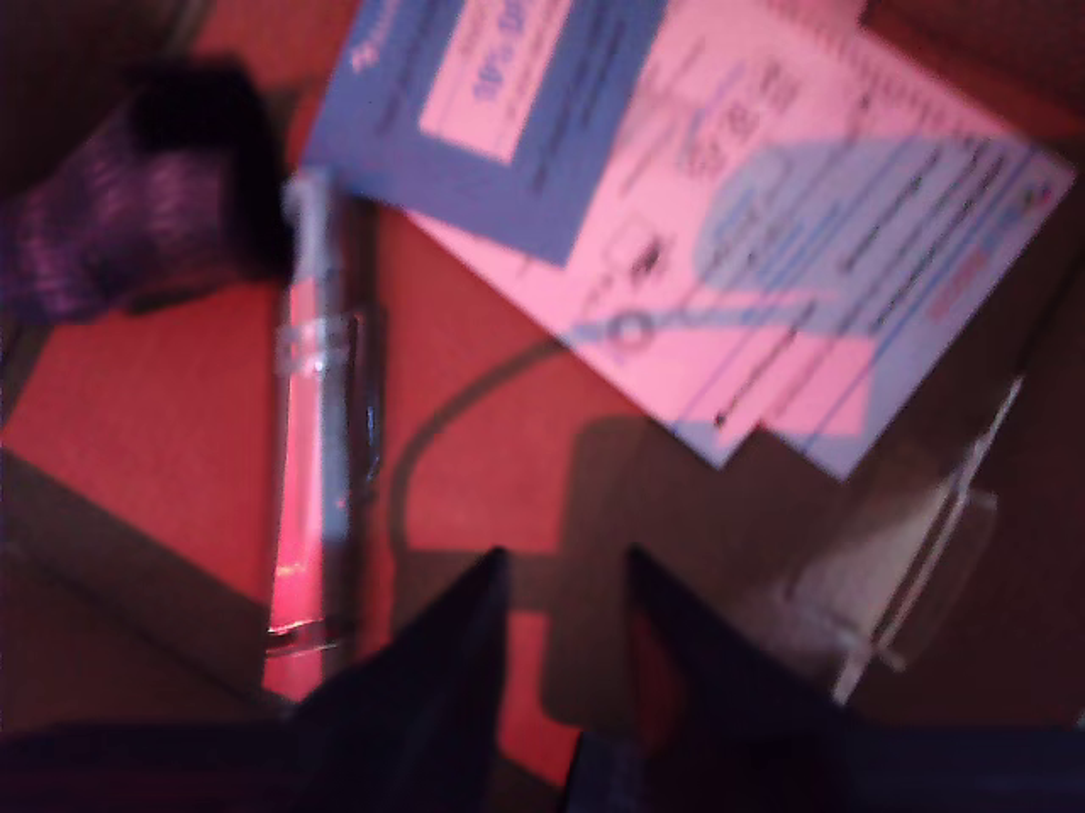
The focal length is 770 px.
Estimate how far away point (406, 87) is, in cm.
17.3
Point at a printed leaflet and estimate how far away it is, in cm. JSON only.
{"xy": [712, 204], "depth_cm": 16.8}
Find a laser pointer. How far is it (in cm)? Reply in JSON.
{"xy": [317, 492], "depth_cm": 16.5}
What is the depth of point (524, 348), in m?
0.172
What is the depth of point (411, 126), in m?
0.173
